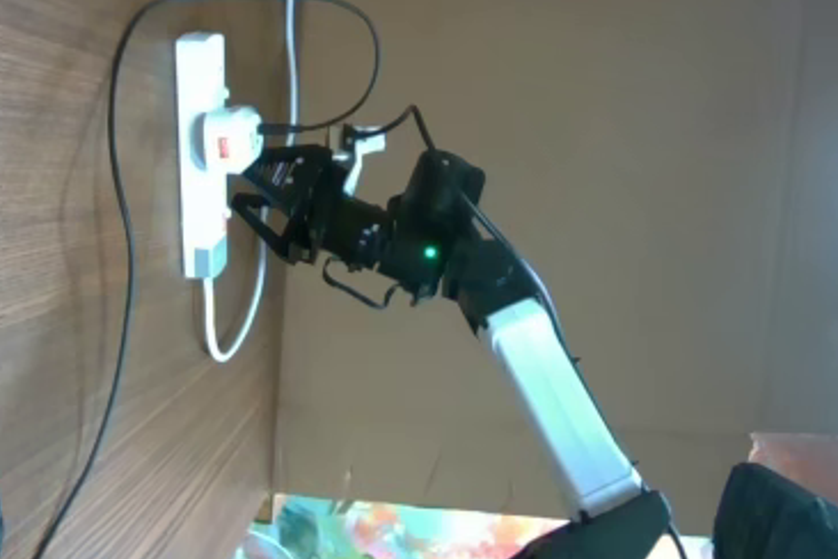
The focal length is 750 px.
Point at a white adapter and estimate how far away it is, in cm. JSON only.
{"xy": [218, 140], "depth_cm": 59.5}
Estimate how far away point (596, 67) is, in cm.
94.6
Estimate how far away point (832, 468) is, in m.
2.30
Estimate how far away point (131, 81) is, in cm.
49.7
